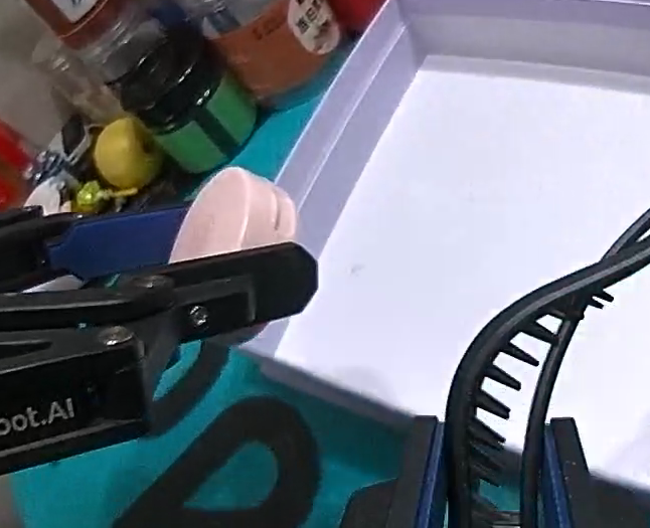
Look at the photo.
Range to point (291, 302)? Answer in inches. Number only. 6
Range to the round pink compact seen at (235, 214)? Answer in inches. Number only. 7
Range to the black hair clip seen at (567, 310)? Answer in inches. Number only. 4
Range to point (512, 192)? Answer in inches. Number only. 12
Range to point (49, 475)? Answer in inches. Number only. 15
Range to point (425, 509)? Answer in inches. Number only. 3
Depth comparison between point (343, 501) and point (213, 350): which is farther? point (213, 350)
